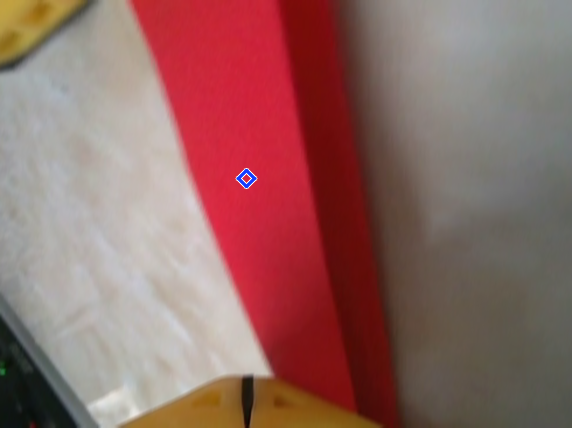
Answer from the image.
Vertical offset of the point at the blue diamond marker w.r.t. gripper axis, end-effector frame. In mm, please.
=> Approximately 45 mm up.
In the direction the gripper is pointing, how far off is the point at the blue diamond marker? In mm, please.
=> Around 10 mm to go.
